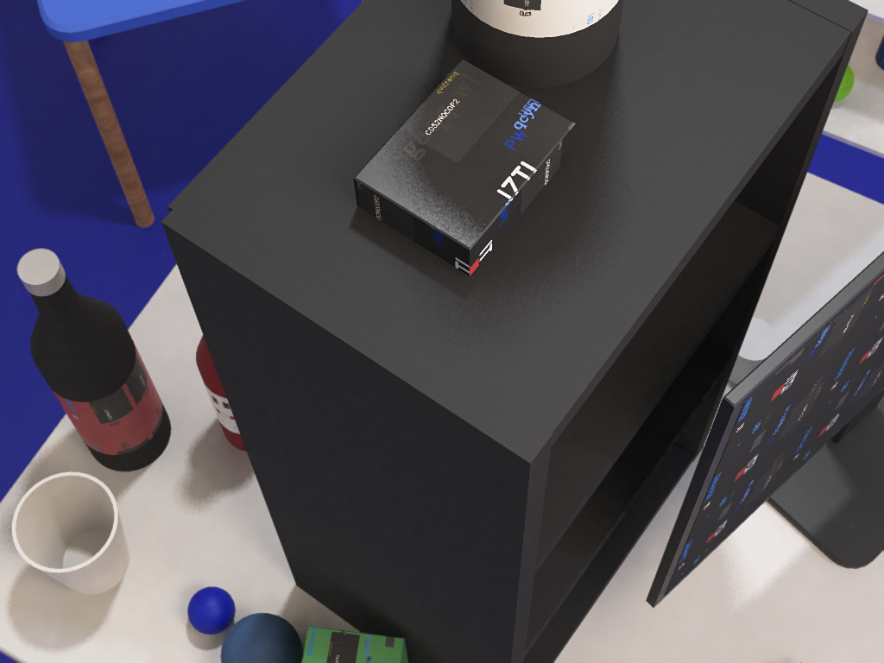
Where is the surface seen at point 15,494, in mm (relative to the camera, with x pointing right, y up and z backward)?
(-379, -145, -1247)

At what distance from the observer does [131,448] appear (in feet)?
3.988

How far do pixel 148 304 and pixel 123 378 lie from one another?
0.222 metres

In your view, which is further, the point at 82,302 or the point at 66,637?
the point at 66,637

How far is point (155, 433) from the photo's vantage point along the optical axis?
4.035 feet

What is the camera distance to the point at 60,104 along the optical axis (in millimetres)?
2211

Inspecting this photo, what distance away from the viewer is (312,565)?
3.596ft

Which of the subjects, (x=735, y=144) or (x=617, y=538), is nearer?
(x=735, y=144)

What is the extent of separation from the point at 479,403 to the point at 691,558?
42.1 centimetres

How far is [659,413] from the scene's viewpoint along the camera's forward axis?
104.5cm

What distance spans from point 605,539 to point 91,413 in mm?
433

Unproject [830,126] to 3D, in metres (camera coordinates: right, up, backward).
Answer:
(0.596, 0.315, -2.152)

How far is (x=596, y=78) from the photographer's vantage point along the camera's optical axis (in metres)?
0.715

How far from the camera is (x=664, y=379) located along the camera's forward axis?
84.7 cm

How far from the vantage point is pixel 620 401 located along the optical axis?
84.1cm

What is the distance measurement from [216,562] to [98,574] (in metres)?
0.108

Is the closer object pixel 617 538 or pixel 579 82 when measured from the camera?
pixel 579 82
